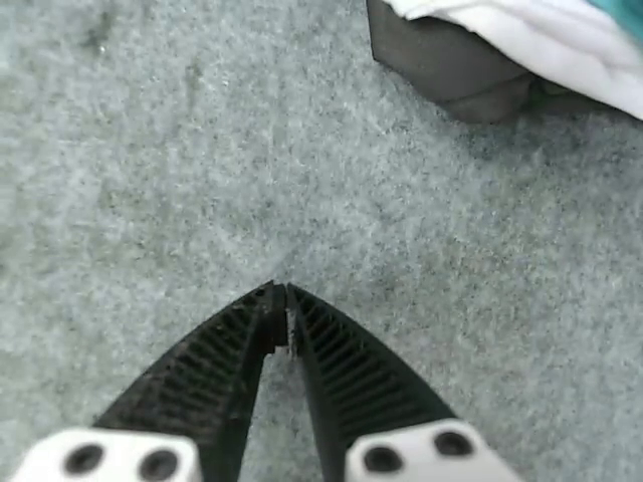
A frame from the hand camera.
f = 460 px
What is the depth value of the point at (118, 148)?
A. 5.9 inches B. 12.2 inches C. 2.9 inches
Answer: A. 5.9 inches
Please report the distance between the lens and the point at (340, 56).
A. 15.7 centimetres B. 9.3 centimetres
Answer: A. 15.7 centimetres
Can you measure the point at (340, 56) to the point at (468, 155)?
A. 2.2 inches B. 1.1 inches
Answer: A. 2.2 inches
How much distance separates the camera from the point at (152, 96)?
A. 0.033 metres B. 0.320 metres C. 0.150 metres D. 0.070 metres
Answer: C. 0.150 metres
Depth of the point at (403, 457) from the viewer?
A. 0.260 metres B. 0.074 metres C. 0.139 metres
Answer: B. 0.074 metres
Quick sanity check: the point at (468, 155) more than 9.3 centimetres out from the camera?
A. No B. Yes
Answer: B. Yes
